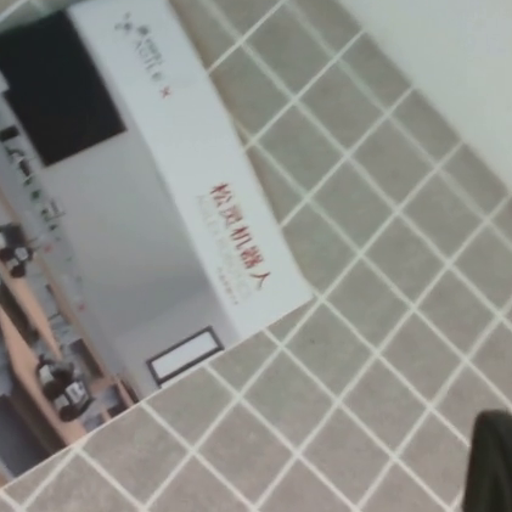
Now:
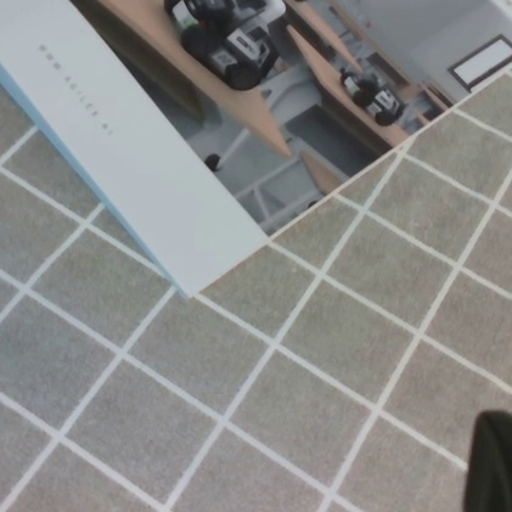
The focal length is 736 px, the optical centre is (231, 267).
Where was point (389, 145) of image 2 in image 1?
[64, 443]
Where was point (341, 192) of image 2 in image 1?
[4, 490]
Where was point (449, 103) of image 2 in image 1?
[136, 399]
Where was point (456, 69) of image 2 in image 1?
[154, 362]
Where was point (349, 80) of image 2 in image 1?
[45, 369]
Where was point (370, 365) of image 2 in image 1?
out of view
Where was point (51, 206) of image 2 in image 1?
out of view
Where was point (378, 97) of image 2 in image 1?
[69, 389]
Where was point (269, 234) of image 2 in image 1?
out of view
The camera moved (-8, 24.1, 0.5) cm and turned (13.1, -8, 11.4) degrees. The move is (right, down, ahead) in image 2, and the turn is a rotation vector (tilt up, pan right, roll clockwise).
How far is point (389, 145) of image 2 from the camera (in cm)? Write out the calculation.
Same point in image 1: (64, 443)
Lens distortion: small
Without the rotation = (64, 443) rotated by (-13.1, 8, -11.4) degrees = (217, 651)
Shift in y = 651 - 145 = 506 px
Pixels from centre = 651 - 267 = 384 px
Depth = (focal length · move down - pixels from centre · move ahead) / shift = (736 · 24.1 - 384 · 0.5) / 506 = (17737.6 - 192) / 506 = 17545.6 / 506 = 34.7 cm
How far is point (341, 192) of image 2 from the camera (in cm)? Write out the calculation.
Same point in image 1: (4, 490)
Lens distortion: small
Without the rotation = (4, 490) rotated by (-13.1, 8, -11.4) degrees = (163, 715)
Shift in y = 715 - 192 = 523 px
Pixels from centre = 715 - 267 = 448 px
Depth = (focal length · move down - pixels from centre · move ahead) / shift = (736 · 24.1 - 448 · 0.5) / 523 = (17737.6 - 224) / 523 = 17513.6 / 523 = 33.5 cm
